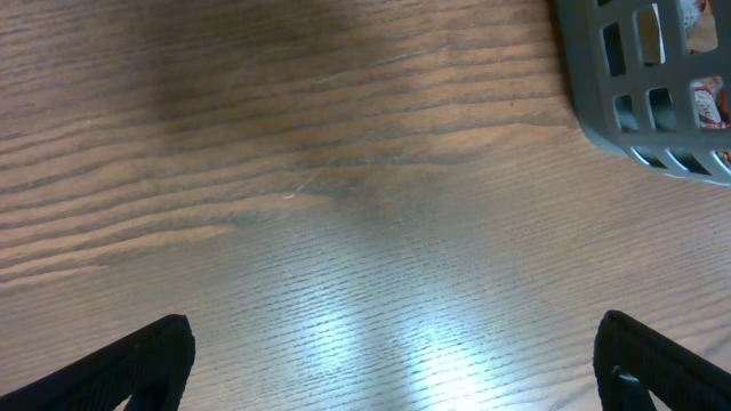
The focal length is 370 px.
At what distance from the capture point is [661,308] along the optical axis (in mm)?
271

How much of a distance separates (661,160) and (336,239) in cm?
17.9

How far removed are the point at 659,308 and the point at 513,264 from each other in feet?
0.409

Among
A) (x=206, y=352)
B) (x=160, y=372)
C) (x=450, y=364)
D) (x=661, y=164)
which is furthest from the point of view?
(x=450, y=364)

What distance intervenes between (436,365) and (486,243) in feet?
0.293

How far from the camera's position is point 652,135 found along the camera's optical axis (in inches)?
7.03

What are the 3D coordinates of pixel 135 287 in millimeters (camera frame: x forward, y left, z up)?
(216, 137, -48)

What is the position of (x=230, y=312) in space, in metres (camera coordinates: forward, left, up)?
(0.226, 0.084, -0.065)

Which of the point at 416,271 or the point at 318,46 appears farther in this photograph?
the point at 416,271

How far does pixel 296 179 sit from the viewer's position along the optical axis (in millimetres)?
223

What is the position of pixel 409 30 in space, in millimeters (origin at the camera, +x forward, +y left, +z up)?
(222, -25, 106)

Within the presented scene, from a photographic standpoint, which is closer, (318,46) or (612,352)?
(612,352)

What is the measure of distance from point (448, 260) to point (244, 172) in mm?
139

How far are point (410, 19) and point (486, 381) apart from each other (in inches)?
9.60

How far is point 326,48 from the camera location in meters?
0.216

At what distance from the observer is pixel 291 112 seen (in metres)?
0.218

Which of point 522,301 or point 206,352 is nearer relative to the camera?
point 206,352

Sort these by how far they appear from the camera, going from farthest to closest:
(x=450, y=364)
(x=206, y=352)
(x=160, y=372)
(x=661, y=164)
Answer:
(x=450, y=364), (x=206, y=352), (x=661, y=164), (x=160, y=372)

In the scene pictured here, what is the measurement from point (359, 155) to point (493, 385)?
0.608 feet

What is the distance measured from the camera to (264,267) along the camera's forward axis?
0.226 meters

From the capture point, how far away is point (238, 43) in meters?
0.209

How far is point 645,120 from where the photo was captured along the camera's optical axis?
0.179m

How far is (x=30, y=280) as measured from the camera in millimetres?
208
